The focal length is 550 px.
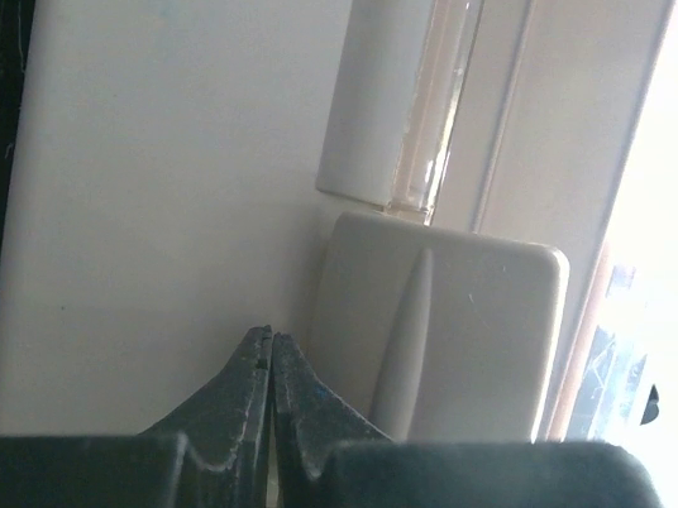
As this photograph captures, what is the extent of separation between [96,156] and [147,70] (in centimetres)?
2.5

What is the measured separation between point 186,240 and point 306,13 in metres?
0.07

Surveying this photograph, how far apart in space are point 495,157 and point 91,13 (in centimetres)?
12.0

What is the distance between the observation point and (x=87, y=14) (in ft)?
0.41

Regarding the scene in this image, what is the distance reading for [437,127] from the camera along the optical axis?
6.70 inches

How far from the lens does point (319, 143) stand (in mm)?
162

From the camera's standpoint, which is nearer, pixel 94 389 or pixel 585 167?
pixel 94 389

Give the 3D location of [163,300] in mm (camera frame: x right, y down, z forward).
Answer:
(-49, 13, 147)

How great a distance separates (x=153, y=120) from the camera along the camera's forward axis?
0.14m

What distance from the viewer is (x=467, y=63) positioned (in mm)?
171

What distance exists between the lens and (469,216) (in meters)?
0.17

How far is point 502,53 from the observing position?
17.3 centimetres

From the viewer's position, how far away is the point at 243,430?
0.08 m

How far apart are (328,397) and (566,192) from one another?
0.393 ft

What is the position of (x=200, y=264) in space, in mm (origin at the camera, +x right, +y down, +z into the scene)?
(-39, 3, 150)

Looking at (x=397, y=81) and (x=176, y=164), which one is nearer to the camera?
(x=176, y=164)

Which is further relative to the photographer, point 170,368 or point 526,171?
point 526,171

